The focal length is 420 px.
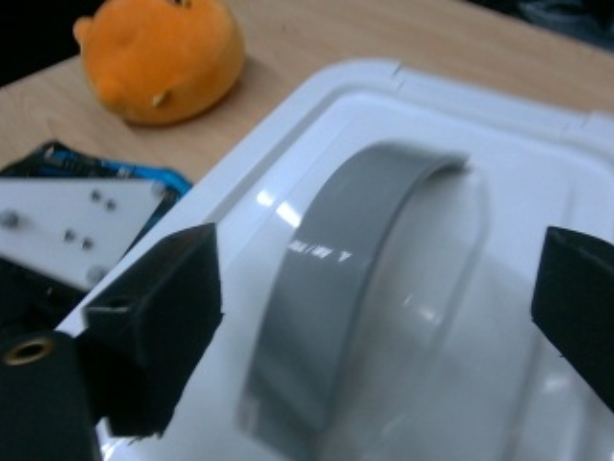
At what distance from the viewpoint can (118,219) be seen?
0.195 m

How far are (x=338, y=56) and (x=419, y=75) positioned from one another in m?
0.283

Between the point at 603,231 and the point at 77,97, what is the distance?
1.631 ft

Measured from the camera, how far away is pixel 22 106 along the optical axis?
0.462 m

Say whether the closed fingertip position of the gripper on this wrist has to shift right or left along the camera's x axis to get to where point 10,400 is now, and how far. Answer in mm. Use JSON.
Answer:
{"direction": "left", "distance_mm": 54}

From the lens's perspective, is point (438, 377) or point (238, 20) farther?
point (238, 20)

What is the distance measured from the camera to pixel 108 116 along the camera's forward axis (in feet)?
1.434

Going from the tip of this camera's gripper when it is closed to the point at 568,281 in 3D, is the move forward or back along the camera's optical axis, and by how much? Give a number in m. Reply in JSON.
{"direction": "back", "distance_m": 0.029}

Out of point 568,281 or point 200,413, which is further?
point 200,413

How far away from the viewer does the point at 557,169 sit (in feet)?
0.565

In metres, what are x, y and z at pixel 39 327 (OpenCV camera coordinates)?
(-0.125, 0.046, 0.203)

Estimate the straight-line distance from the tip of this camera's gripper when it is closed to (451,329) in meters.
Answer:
0.048

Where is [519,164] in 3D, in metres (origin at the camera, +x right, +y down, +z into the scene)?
(0.093, -0.029, 0.176)

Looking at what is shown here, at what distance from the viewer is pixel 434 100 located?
201mm

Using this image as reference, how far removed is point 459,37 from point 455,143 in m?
0.359

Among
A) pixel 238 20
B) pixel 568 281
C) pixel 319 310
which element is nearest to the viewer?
pixel 568 281

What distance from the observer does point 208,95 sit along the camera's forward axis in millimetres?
397

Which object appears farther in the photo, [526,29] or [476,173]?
[526,29]

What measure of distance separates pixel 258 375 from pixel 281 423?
0.048 feet

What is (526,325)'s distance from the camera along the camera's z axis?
133mm

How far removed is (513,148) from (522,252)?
5.7cm

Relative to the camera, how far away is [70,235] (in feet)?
0.601

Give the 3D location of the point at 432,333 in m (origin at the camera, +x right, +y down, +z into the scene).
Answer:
(0.042, 0.034, 0.135)

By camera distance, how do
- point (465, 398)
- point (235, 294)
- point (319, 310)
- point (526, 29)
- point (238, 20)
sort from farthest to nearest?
point (238, 20) > point (526, 29) > point (235, 294) > point (465, 398) > point (319, 310)

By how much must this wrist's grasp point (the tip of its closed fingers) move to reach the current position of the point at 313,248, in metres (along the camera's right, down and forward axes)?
(-0.015, -0.002, 0.000)

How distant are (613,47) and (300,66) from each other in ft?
5.464

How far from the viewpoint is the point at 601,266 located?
7.4cm
